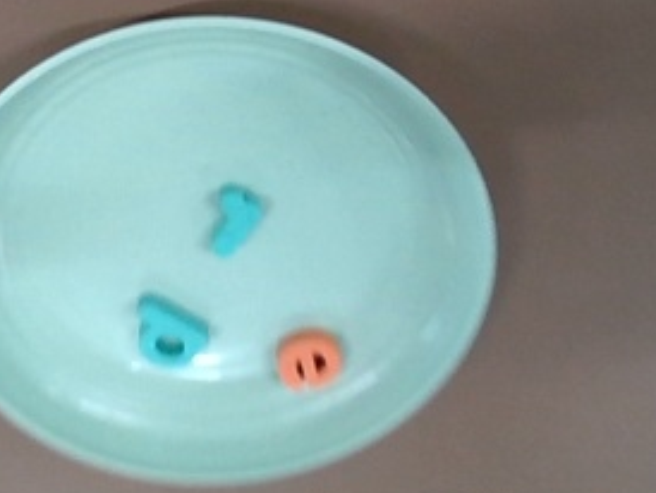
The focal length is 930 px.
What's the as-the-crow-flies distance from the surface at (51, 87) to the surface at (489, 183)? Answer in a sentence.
I'd say 0.160 m.

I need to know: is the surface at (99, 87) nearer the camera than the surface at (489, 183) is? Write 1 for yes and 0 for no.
1

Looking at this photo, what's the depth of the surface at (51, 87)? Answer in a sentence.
The surface at (51, 87) sits about 0.290 m away.

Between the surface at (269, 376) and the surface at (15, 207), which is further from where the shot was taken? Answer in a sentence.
That's the surface at (269, 376).

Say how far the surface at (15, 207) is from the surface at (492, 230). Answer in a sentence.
My estimate is 0.167 m.

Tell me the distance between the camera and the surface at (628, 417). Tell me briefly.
Roughly 0.420 m.

